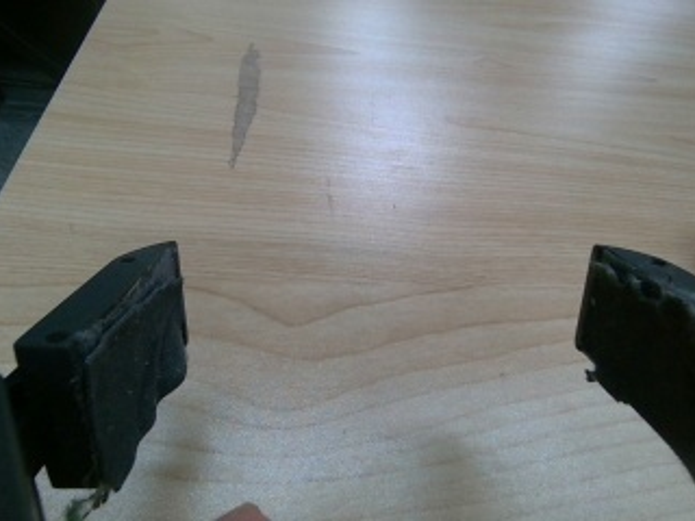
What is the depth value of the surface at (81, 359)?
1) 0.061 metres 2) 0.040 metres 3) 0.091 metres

1)

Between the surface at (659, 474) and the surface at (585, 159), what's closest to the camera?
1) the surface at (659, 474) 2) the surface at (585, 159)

1)

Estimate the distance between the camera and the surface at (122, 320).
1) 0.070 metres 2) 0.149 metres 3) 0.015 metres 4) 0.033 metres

1)

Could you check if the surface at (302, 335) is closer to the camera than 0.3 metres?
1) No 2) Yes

2)

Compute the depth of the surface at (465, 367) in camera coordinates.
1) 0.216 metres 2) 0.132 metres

2)

